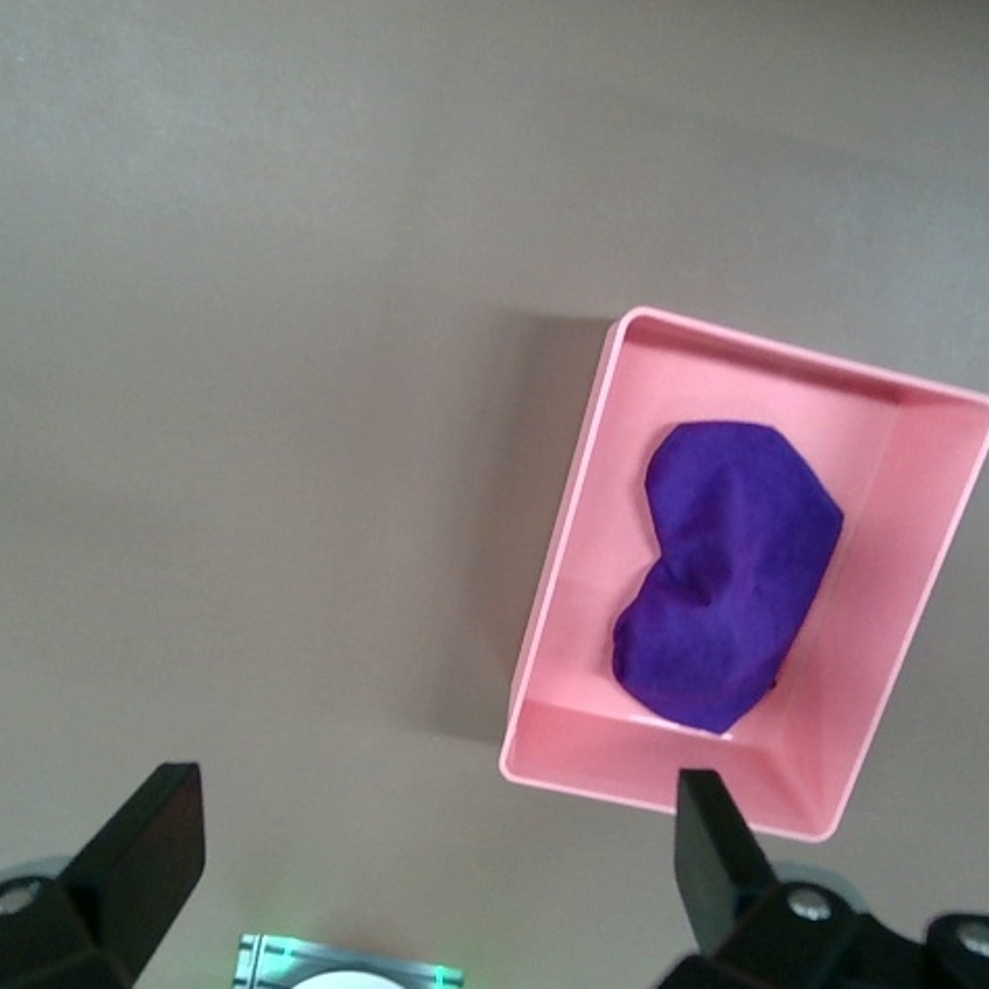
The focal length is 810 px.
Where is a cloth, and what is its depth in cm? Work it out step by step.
Pixel: (728, 574)
Endpoints: (687, 726), (762, 426)
Apparent span = sqrt((762 - 687)**2 + (726 - 426)**2) = 309 px
Physical span ~ 23.5 cm
Distance from the camera = focal length * physical span / apparent span = 810 * 23.5 / 309 = 61.6 cm
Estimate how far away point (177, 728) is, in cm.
63.3
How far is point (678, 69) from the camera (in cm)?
52.1
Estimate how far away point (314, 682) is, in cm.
62.5
